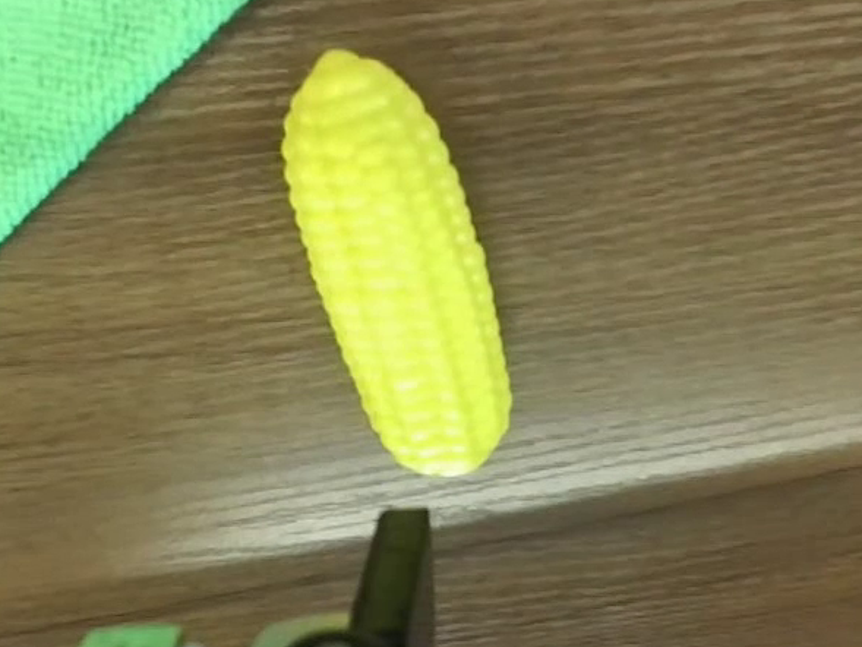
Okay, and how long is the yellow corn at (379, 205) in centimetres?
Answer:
9.2
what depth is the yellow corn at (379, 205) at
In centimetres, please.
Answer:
20.3
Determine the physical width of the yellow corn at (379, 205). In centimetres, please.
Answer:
3.3
